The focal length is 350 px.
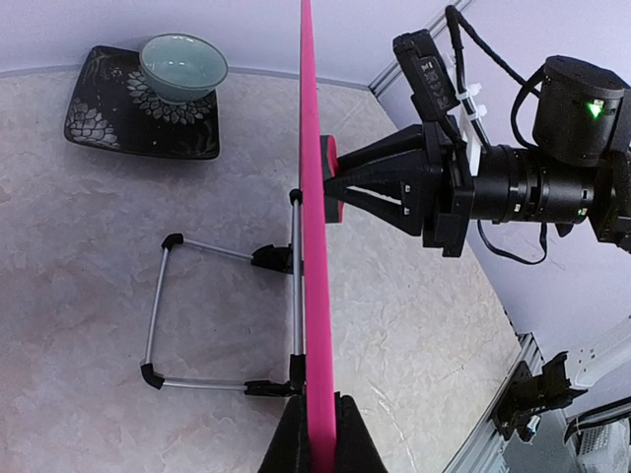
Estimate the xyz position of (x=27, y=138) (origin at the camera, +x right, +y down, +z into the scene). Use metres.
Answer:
(-0.328, -0.112, 0.288)

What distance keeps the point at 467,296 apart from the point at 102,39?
2.461 ft

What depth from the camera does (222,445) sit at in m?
0.272

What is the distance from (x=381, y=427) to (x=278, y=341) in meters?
0.167

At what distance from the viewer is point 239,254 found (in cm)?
38.0

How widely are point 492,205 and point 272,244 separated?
26.2 centimetres

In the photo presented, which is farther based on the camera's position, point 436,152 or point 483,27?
point 483,27

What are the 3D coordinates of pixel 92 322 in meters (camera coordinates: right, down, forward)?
(-0.200, 0.077, 0.261)

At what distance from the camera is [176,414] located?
265mm

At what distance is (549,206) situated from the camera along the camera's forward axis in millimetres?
210

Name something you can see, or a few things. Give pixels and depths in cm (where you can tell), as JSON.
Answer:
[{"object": "wire stand", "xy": [155, 304]}, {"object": "pale green bowl", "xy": [181, 66], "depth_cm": 41.5}, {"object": "black patterned plate", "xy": [93, 124], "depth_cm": 33.5}]

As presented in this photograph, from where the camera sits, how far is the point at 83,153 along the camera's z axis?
32.5 centimetres

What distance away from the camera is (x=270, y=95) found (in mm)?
568

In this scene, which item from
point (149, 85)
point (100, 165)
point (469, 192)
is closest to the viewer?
point (469, 192)

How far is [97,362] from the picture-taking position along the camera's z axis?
248 mm

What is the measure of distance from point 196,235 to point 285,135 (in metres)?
0.243

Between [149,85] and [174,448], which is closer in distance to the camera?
[174,448]

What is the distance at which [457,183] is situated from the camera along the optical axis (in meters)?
0.202
